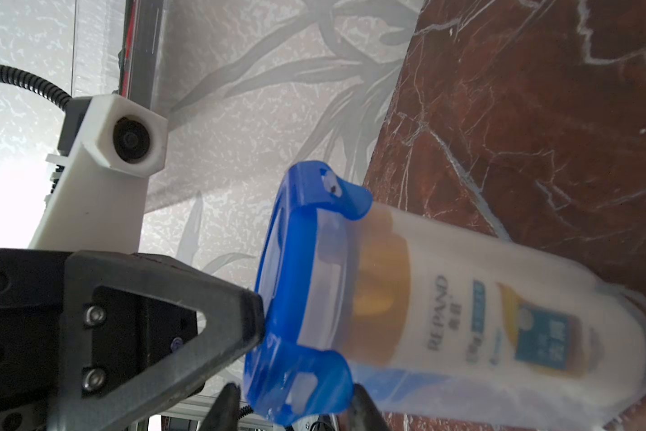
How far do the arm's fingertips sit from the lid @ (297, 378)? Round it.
about 1 cm

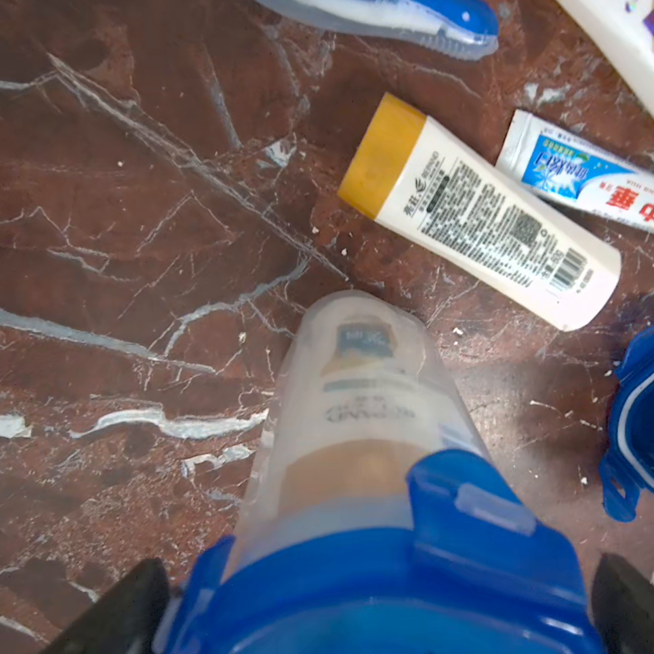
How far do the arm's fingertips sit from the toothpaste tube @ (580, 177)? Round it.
about 17 cm

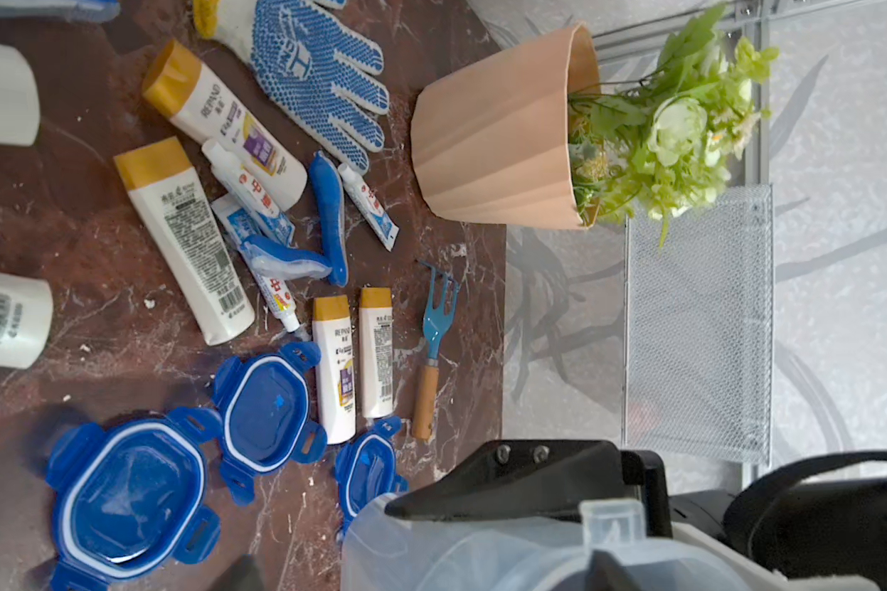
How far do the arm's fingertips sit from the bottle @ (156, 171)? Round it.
about 26 cm

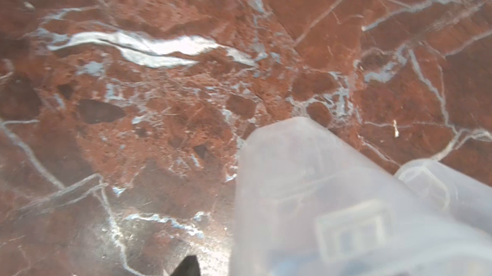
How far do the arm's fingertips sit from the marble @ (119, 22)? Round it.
about 16 cm

